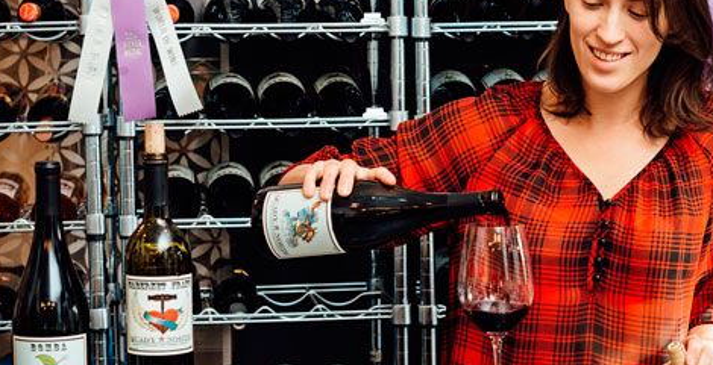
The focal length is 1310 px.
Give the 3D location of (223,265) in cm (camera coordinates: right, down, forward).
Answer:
(-40, 25, 400)

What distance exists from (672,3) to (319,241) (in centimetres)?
65

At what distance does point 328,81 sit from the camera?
12.1ft

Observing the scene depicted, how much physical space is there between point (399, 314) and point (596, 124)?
5.22 ft

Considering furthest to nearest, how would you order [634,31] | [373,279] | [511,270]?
1. [373,279]
2. [634,31]
3. [511,270]

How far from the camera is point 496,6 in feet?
12.0

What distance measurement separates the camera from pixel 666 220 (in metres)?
2.00

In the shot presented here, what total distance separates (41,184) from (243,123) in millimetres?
2063

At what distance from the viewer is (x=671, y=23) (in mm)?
1920

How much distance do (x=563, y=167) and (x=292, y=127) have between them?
5.24ft

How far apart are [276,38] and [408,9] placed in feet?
1.48

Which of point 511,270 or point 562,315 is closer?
point 511,270

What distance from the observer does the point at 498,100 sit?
2.22m

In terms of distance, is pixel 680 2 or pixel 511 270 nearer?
pixel 511 270

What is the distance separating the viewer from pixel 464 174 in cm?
220

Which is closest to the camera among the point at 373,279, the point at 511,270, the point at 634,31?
the point at 511,270

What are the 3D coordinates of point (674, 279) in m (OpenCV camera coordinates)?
(0.49, 0.15, 1.99)

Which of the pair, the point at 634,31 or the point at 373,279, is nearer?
the point at 634,31

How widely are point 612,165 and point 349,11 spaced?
172cm

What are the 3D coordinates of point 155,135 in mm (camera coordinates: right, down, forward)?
(-226, -53, 1475)

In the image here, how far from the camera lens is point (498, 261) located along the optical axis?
60.2 inches

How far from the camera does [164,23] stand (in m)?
3.32

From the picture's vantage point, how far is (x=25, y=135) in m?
3.96
